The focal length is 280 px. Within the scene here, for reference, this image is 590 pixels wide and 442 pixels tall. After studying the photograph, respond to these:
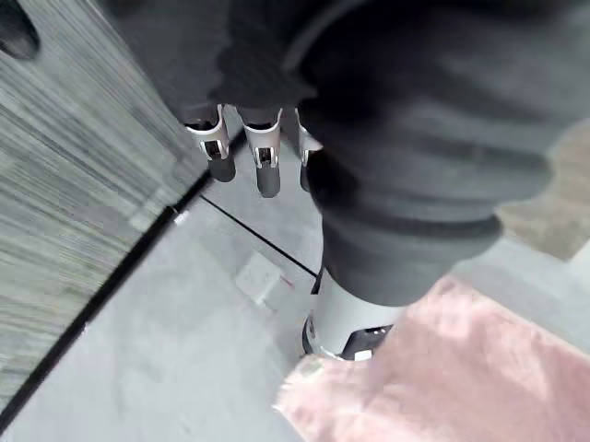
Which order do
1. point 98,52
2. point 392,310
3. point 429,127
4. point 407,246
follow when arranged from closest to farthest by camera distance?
point 429,127 → point 407,246 → point 392,310 → point 98,52

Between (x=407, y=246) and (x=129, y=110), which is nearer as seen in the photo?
(x=407, y=246)

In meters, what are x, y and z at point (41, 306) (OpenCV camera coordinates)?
(-0.604, 0.172, 0.636)

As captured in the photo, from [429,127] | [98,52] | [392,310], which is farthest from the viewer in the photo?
[98,52]

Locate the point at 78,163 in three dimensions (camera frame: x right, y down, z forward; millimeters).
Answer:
(-461, -141, 570)

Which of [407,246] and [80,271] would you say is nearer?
[407,246]

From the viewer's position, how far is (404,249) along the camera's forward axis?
87mm

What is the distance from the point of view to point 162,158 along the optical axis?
0.69 meters

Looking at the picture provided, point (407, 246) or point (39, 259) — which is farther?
point (39, 259)

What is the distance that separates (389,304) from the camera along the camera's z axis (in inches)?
4.43

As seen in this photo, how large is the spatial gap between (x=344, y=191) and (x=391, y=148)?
2.2 cm

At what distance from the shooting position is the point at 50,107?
496 mm

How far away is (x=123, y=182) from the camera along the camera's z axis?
650mm

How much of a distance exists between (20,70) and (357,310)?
2.166 feet

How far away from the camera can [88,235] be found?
64.6 cm

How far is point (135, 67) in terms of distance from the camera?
0.56m

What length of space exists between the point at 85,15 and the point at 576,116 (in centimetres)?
69.4

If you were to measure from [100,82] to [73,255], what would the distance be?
15.27 inches

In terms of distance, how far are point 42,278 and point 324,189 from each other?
2.608 feet

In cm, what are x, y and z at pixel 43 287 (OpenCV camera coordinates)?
(-58.6, 12.7, 62.4)

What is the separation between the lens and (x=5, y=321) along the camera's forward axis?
23.51 inches

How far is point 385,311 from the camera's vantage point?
118mm

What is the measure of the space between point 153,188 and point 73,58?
0.30 meters
